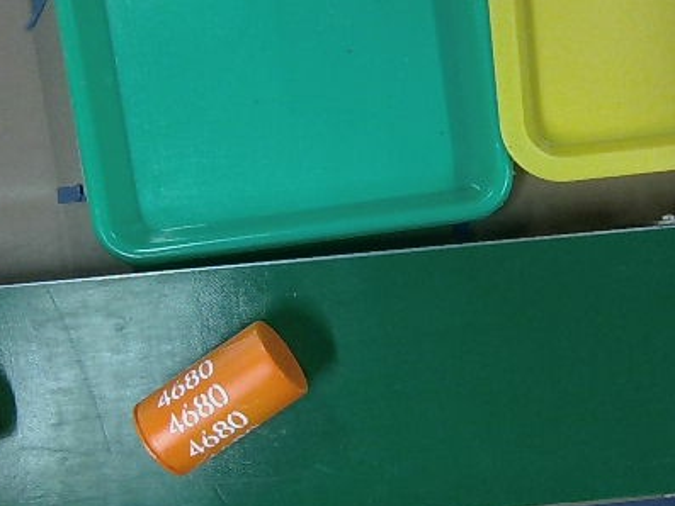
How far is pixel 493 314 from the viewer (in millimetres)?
421

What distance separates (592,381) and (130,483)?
10.29 inches

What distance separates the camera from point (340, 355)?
43.1 centimetres

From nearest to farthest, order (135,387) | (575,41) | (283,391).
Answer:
(283,391), (135,387), (575,41)

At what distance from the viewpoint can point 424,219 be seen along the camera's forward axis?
1.535 feet

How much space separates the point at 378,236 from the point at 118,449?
0.636 ft

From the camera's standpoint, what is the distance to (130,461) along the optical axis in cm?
44.3

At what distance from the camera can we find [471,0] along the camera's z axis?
1.533ft

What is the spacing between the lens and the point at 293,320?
0.43 meters

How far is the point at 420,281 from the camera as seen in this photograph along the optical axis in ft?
1.39

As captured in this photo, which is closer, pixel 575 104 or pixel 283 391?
pixel 283 391

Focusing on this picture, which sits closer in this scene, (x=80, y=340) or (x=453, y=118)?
(x=80, y=340)

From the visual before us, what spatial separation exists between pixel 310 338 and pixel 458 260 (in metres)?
0.09

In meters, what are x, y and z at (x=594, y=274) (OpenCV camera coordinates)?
(0.137, 0.011, 0.415)

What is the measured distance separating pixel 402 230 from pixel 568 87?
0.14m

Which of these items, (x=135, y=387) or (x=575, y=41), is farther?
(x=575, y=41)

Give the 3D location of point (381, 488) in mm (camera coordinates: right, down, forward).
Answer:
(24, 130, 429)

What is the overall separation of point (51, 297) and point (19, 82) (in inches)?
6.03

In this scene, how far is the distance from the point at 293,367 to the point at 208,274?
0.227ft

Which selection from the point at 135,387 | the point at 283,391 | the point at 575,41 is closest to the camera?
the point at 283,391

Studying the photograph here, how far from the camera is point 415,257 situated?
424mm

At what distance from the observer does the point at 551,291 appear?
417mm

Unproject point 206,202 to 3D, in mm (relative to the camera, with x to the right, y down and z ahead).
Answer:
(-80, -31, 504)
